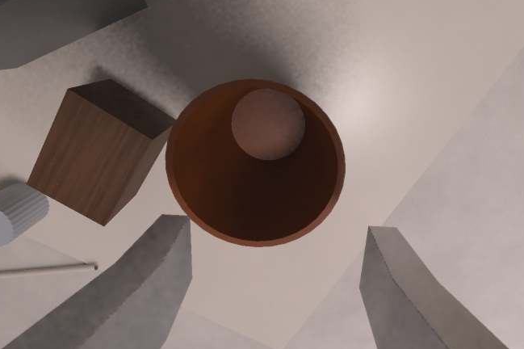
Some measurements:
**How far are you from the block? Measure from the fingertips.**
about 12.3 centimetres

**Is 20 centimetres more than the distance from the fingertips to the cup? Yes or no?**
yes

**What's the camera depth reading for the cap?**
about 20.4 centimetres

